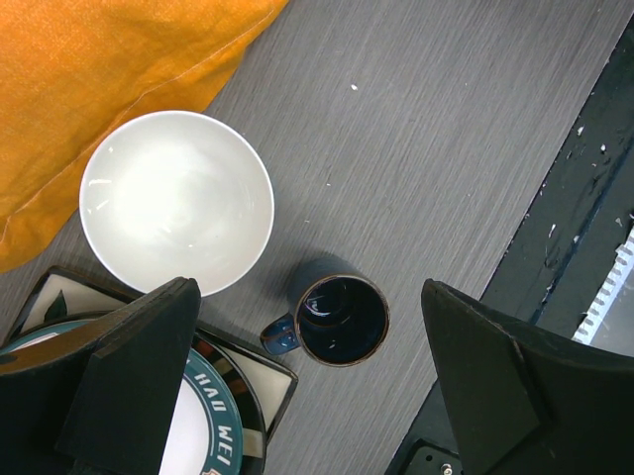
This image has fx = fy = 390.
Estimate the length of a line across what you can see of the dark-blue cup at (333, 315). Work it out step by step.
True size ≈ 6.4 cm
Opposite edges: (311, 356), (358, 271)
Size in the image = √((358 − 311)² + (356 − 271)²) = 97 px
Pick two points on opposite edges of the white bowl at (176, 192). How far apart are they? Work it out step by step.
True size ≈ 11.7 cm
Opposite edges: (79, 197), (273, 207)
Size in the image = √((273 − 79)² + (207 − 197)²) = 194 px
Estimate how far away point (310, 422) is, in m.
0.344
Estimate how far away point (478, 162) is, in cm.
33.6
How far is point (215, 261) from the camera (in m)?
0.275
